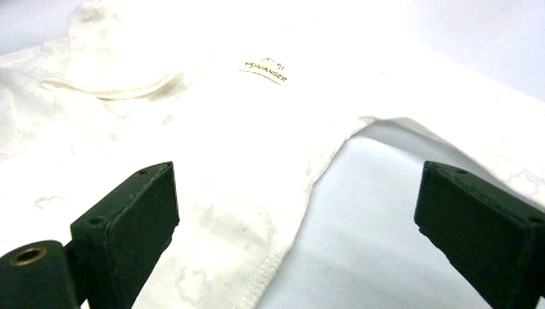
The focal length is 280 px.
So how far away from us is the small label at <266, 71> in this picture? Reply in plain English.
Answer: The camera sees the small label at <266, 71> at a depth of 20cm.
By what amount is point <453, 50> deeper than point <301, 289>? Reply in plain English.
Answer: The front-to-back separation from point <301, 289> back to point <453, 50> is 11cm.
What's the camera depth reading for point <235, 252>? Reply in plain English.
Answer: Point <235, 252> is at a depth of 12cm.
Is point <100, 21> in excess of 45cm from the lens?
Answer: no
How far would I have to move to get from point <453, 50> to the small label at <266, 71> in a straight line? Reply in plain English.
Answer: The 3D distance between point <453, 50> and the small label at <266, 71> comes to 15cm.
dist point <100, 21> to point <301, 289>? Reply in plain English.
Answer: The estimated distance from point <301, 289> to point <100, 21> is 26cm.
